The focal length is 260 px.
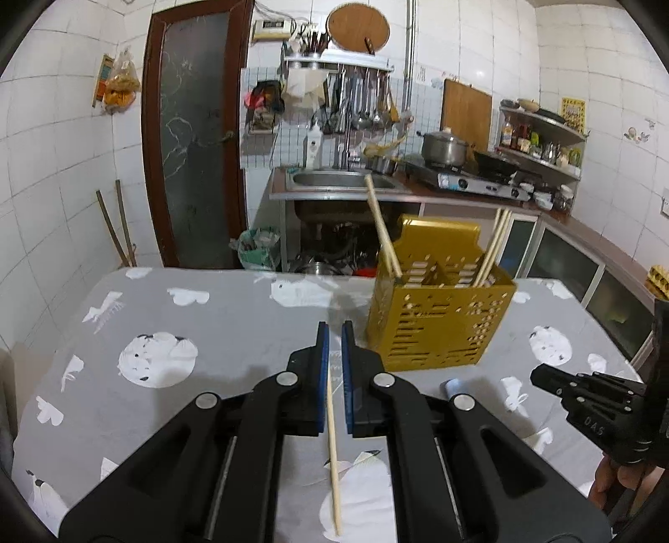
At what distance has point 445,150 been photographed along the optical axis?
1.103m

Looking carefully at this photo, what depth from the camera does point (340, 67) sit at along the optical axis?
1067 millimetres

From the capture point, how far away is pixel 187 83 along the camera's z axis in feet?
3.275

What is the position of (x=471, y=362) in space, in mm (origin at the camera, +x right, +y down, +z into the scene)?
(184, 128, 294)

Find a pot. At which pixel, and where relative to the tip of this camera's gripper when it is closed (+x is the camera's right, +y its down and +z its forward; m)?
[443, 148], offset (0.542, -0.618, 0.972)

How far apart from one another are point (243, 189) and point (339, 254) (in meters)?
0.676

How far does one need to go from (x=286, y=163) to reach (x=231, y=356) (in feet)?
4.240

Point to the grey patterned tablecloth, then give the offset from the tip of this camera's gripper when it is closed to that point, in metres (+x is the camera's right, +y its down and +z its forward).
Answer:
(234, 334), offset (-0.132, 0.056, 0.188)

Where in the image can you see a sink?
(343, 180)

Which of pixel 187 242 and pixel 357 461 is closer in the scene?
pixel 357 461

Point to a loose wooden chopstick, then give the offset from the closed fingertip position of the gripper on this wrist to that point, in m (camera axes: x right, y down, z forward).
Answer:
[333, 451], offset (-0.001, 0.141, 0.069)

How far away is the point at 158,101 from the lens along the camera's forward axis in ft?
3.270

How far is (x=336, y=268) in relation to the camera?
1.362 m

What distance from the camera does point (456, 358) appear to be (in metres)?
0.285

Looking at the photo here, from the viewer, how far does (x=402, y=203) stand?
1098 mm

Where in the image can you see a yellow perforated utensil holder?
(439,330)

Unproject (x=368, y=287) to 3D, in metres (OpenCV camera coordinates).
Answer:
(0.056, 0.034, 0.423)

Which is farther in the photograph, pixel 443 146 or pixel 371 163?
pixel 371 163

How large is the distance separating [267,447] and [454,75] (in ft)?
6.283

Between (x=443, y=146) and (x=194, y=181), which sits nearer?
(x=443, y=146)

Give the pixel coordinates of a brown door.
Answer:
(197, 138)

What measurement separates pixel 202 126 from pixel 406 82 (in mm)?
1211

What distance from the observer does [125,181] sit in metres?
1.168
